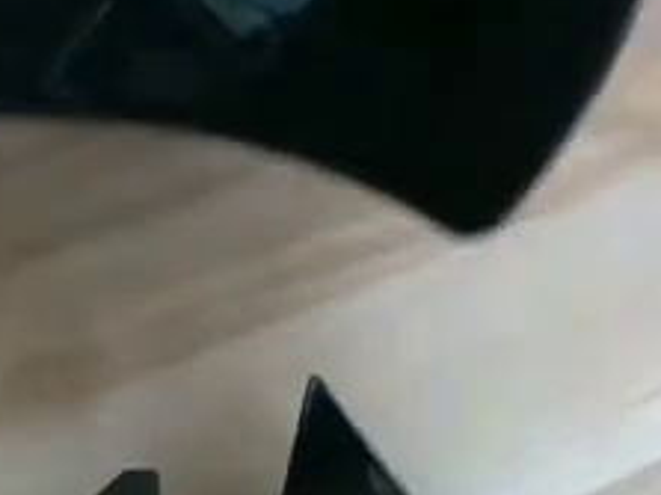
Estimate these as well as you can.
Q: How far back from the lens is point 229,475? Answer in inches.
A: about 4.8 in
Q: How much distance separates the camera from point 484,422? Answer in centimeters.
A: about 13.6 cm
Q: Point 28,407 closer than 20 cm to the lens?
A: yes
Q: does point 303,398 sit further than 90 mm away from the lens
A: yes
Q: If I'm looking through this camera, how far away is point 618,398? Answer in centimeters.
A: about 14.5 cm
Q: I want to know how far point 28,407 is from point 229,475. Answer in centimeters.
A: about 2.8 cm
